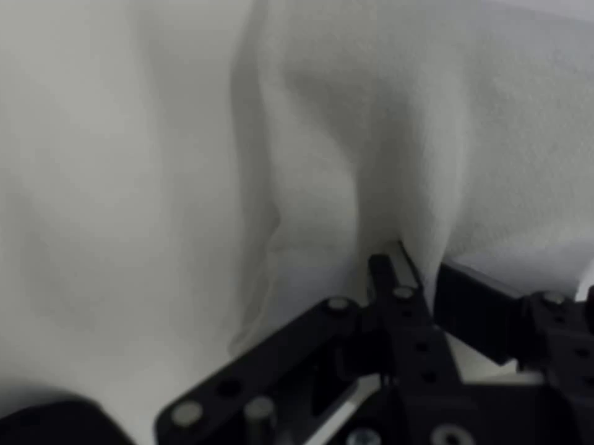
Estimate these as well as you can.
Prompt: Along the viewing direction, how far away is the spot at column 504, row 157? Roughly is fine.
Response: roughly 14 centimeters

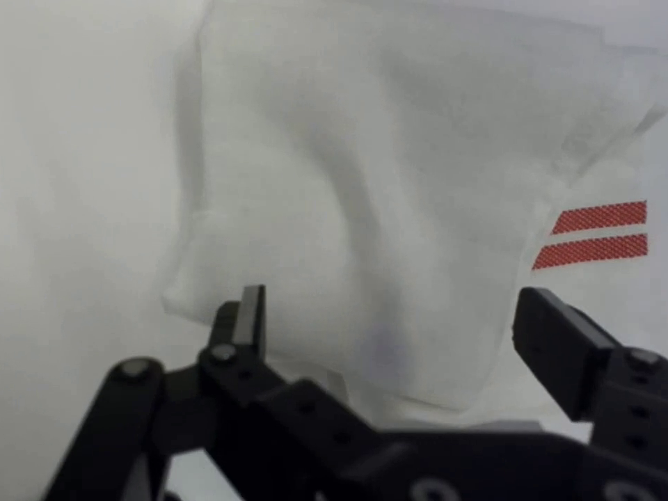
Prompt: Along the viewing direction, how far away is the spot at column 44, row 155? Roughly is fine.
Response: roughly 23 centimeters

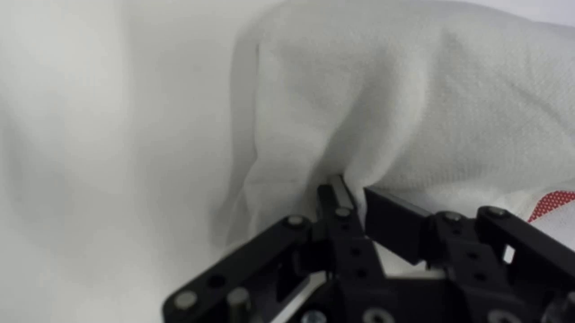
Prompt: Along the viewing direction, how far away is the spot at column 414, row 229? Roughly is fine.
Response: roughly 12 centimeters

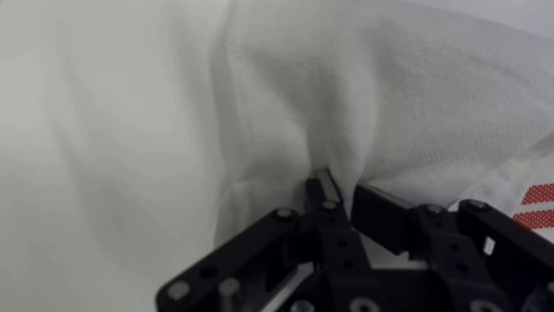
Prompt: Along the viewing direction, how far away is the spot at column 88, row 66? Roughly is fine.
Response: roughly 18 centimeters

